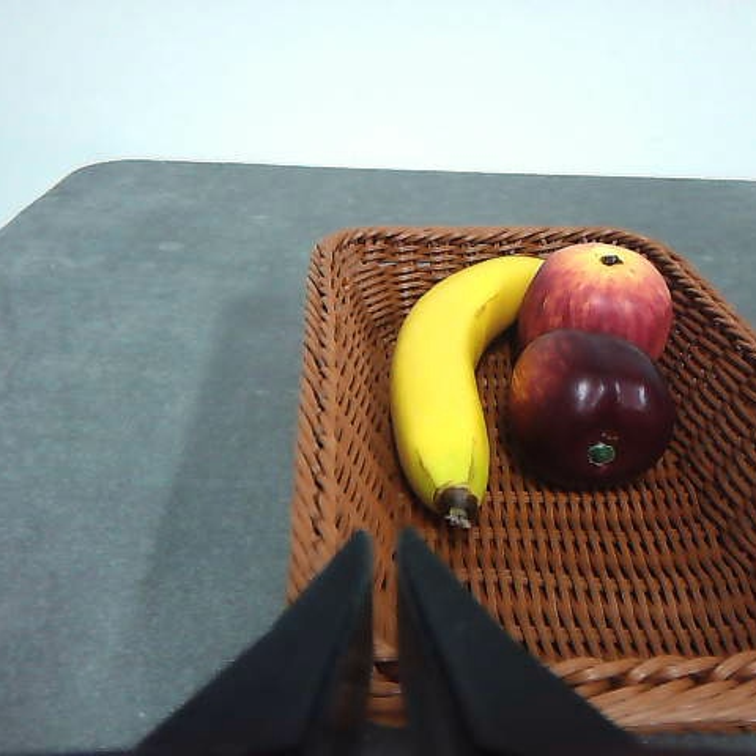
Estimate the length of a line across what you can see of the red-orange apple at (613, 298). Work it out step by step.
True size ≈ 6.5 cm
Edges: (526, 291), (671, 303)
Apparent size = sqrt((671 - 526)^2 + (303 - 291)^2) = 145 px
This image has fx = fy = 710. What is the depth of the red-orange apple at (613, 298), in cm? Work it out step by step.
Depth = focal length * true size / apparent size = 710 * 6.5 / 145 = 31.8 cm
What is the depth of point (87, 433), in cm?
33.1
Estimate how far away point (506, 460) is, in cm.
31.1
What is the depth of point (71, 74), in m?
0.644
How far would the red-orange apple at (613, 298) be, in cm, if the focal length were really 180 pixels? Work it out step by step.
Depth = focal length * true size / apparent size = 180 * 6.5 / 145 = 8.1 cm
